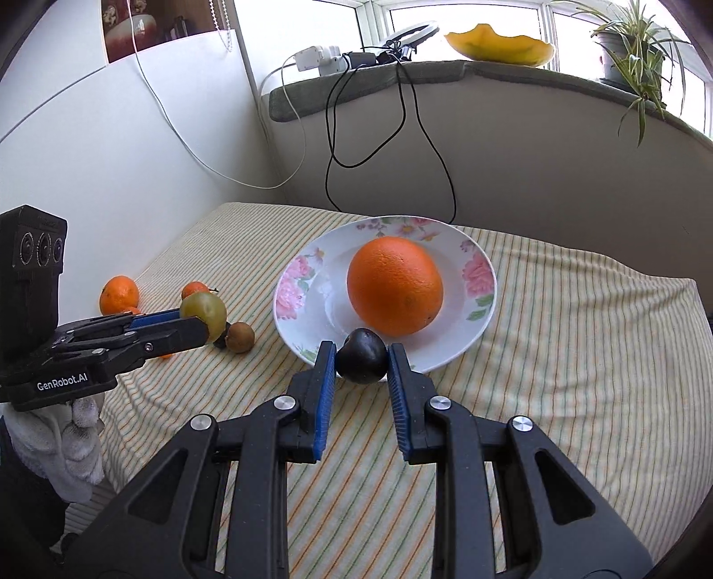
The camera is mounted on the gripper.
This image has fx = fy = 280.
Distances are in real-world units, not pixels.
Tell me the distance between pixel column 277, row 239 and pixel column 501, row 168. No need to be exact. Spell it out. three hundred sixty-eight millimetres
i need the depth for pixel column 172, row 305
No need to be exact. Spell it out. two hundred ninety-seven millimetres
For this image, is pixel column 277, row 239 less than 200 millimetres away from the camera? no
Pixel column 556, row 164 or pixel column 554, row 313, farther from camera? pixel column 556, row 164
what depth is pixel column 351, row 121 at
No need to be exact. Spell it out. four hundred forty-four millimetres
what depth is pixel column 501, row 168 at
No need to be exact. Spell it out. three hundred seventy-nine millimetres
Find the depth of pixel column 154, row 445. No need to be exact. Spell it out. one hundred fifty-three millimetres
